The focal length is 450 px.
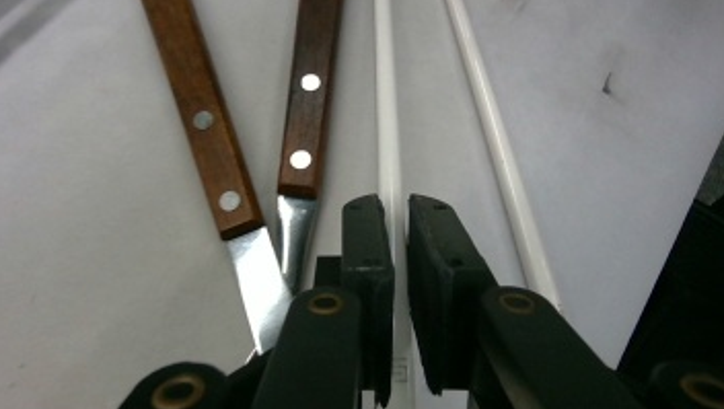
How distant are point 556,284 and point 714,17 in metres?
0.137

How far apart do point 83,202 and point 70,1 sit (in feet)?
0.247

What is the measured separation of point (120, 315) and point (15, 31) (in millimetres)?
105

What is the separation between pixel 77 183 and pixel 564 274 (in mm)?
160

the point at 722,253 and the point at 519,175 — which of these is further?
the point at 722,253

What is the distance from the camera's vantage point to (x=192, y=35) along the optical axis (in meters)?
0.144

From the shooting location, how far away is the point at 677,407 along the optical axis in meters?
0.053

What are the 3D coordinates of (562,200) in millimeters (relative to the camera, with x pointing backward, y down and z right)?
(-154, -1, 69)

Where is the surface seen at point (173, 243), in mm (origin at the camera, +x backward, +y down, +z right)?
(-137, 12, -58)

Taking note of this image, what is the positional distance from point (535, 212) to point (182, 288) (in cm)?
11.7

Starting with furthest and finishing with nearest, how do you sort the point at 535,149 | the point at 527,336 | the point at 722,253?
the point at 722,253 > the point at 535,149 > the point at 527,336

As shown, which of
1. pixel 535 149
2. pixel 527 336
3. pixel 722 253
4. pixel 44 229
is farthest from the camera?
pixel 722 253

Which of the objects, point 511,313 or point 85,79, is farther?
point 85,79

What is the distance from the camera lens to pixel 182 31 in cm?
14.5

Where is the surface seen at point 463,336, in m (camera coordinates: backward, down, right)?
(-0.077, 0.023, 0.018)

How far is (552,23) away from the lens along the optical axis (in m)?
0.173

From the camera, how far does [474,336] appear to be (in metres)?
0.076

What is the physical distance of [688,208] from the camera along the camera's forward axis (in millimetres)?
159

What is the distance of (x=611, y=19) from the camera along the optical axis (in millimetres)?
177

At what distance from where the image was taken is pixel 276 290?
0.423 ft

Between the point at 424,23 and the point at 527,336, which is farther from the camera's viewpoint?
the point at 424,23

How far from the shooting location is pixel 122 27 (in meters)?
0.155

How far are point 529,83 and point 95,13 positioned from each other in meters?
0.158
